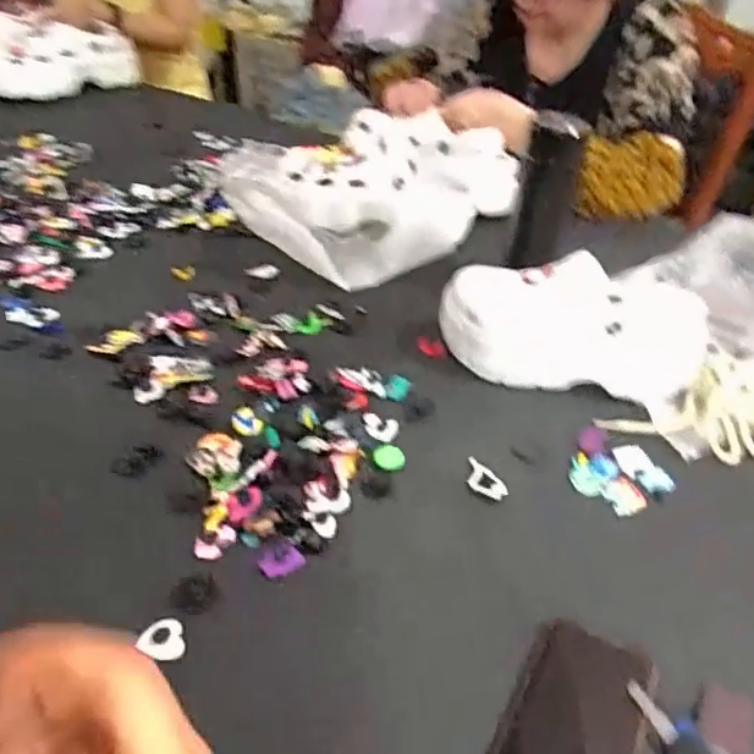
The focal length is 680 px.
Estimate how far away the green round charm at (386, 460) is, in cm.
57.2
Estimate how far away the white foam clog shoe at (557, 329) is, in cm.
65.7
